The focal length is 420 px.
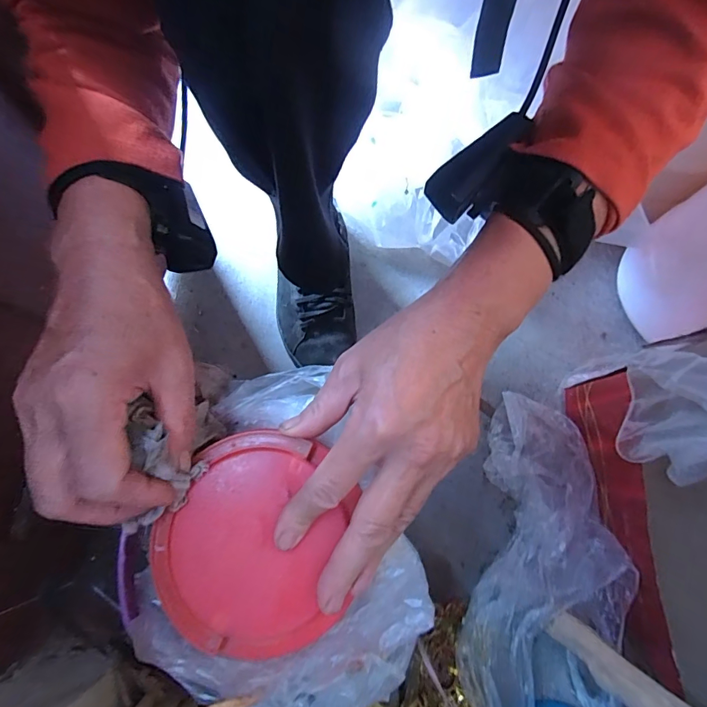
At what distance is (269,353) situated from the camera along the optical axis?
54.9cm

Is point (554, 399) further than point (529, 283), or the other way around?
point (554, 399)

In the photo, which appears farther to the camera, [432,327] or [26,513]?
[26,513]

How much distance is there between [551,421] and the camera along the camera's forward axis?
0.51 meters

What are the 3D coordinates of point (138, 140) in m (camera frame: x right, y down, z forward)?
(-0.126, -0.125, 0.245)

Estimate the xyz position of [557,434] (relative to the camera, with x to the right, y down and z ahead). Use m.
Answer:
(0.243, 0.097, 0.499)

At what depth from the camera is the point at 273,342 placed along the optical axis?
1.816ft

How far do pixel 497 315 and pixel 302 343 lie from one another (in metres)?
0.32

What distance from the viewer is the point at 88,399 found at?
6.92 inches

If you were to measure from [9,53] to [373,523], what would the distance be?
39.0cm

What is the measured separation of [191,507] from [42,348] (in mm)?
109

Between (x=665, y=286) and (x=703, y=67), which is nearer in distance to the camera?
(x=703, y=67)

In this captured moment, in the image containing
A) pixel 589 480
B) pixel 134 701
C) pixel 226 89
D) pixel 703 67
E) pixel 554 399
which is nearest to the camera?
pixel 703 67

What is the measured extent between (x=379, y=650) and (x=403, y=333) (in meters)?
0.16

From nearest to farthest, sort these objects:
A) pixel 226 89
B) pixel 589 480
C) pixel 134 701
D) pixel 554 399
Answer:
1. pixel 226 89
2. pixel 134 701
3. pixel 589 480
4. pixel 554 399

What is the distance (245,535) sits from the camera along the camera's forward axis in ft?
0.74

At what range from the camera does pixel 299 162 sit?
325 mm

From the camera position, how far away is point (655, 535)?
0.35 metres

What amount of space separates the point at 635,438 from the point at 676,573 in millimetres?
106

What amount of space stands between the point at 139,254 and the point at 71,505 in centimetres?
12.8

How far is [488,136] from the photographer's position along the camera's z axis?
0.26 m

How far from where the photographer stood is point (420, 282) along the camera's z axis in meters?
0.58

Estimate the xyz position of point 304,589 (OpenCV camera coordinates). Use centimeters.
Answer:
(-2.6, 12.4, 22.0)
